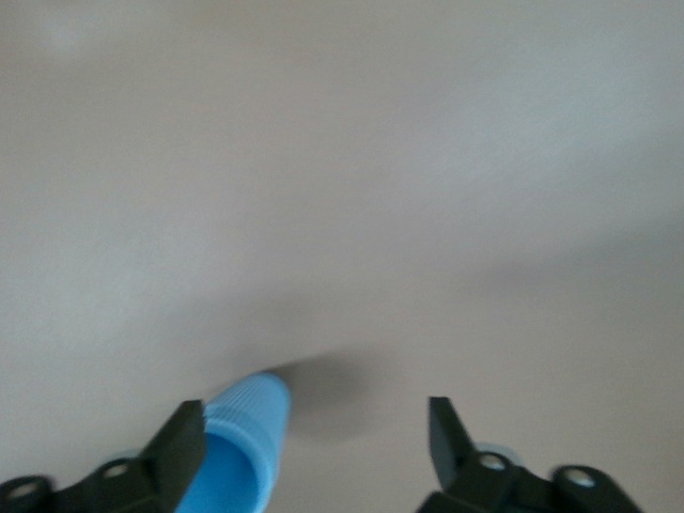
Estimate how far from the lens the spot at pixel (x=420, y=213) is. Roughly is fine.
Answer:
Approximately 15 in
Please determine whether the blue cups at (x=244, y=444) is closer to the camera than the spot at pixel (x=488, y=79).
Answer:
Yes
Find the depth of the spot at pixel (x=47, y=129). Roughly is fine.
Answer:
Approximately 15 in
